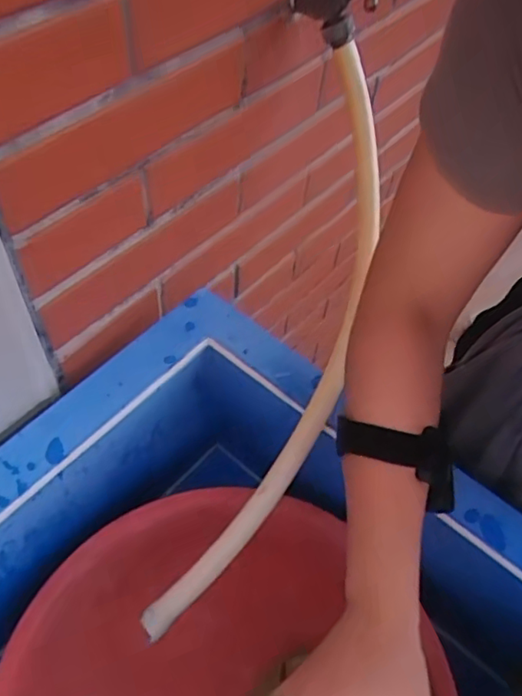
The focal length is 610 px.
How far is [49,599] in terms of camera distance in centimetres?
53.2

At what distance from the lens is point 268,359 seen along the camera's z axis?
0.566 metres

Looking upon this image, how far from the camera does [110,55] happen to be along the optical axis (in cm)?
41.5

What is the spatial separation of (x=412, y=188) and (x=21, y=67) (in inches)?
9.47

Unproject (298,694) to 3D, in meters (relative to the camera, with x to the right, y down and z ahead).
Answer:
(0.023, 0.209, 0.370)

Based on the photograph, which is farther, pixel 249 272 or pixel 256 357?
pixel 249 272

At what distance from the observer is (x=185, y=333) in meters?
0.578

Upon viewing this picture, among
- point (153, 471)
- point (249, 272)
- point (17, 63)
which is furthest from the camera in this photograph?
point (249, 272)

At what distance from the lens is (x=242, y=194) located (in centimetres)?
63.7

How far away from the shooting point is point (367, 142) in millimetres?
547

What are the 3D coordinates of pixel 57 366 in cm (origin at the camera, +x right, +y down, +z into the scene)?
(-18.2, 1.7, 54.6)

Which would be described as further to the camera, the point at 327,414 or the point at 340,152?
the point at 340,152

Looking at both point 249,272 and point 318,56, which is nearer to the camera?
point 318,56

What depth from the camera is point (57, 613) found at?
52.6cm

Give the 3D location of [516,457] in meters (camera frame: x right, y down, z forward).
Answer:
(0.201, 0.087, 0.480)

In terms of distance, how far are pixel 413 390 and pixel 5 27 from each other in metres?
0.326

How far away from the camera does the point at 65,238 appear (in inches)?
18.43

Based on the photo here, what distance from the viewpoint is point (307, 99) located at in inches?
24.99

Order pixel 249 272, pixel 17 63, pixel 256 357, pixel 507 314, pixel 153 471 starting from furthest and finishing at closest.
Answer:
pixel 249 272
pixel 153 471
pixel 256 357
pixel 507 314
pixel 17 63

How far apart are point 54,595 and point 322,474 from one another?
0.842 feet

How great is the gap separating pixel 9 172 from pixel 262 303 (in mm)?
475

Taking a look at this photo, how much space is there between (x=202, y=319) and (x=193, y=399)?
86 millimetres

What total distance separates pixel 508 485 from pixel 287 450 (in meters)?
0.184
